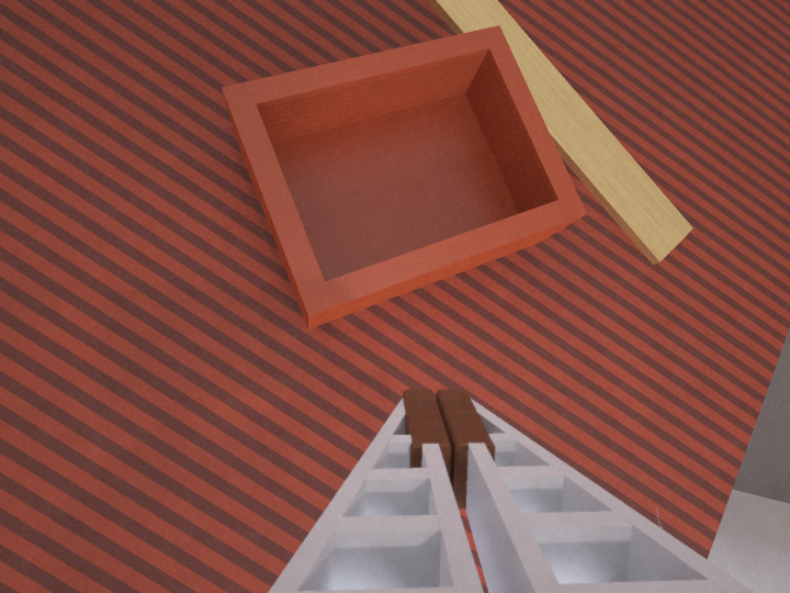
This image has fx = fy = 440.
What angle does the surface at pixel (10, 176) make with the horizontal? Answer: 0 degrees
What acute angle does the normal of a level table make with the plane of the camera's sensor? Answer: 75 degrees
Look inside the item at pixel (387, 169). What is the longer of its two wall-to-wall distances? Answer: 9.5 cm
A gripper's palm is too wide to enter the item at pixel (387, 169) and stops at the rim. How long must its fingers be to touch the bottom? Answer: 2.9 cm
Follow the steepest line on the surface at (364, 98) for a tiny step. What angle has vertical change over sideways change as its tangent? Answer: 90 degrees
